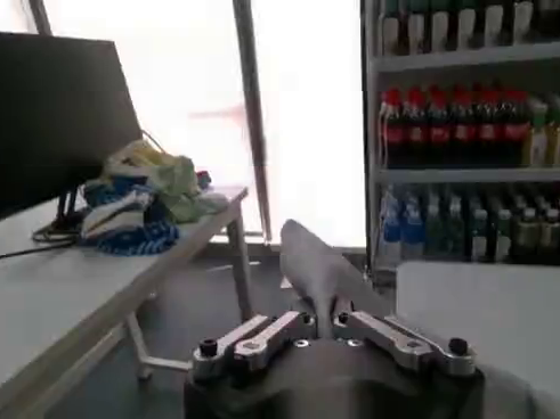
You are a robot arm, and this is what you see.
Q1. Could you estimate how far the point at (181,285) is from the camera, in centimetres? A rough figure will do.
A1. Approx. 217cm.

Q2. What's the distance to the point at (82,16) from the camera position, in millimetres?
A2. Approx. 2146mm.

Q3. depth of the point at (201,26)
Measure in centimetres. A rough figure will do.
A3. Approx. 196cm.

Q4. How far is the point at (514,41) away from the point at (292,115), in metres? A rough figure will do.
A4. Approx. 1.09m.

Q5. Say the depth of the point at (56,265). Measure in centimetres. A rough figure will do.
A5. Approx. 69cm.

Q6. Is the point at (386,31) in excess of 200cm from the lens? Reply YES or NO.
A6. NO.

